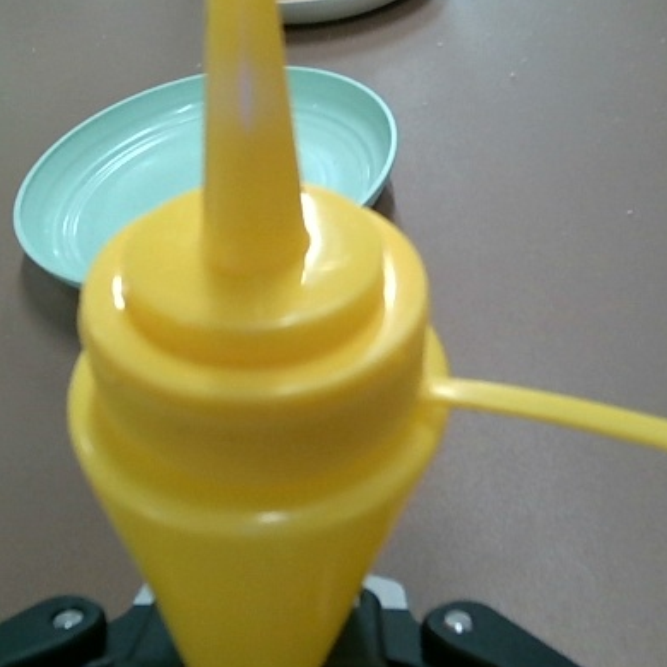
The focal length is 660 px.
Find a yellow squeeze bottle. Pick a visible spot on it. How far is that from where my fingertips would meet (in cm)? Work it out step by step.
Where the fingertips would meet: at (287, 551), depth ≈ 16.4 cm
Yellow squeeze bottle: at (255, 431), depth ≈ 6.5 cm
Forward = object depth − fingertip depth = 6.5 − 16.4 = -9.9 cm
Right of the fingertips ≈ 0.3 cm
Down from the fingertips ≈ -4.8 cm
Distance = √(forward² + right² + down²) = √((-9.9)² + 0.3² + (-4.8)²) = 11.0 cm
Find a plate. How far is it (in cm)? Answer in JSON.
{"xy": [130, 158], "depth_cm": 38.9}
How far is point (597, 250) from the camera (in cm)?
28.9
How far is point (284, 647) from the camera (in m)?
0.09
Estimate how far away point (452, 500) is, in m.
0.22
